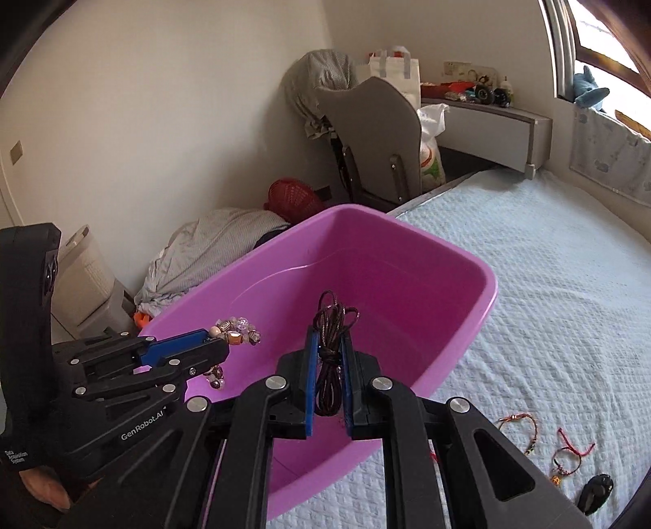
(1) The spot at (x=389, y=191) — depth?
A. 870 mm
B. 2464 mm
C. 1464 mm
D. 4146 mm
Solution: A
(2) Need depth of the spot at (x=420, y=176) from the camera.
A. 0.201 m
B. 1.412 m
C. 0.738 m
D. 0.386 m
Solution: C
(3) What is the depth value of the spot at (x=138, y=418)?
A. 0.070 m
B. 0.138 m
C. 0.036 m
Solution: A
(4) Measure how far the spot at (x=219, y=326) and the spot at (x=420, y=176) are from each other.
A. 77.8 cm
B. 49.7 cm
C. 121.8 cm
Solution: A
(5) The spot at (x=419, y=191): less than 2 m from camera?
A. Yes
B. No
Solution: A
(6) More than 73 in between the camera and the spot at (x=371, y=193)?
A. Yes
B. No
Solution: B
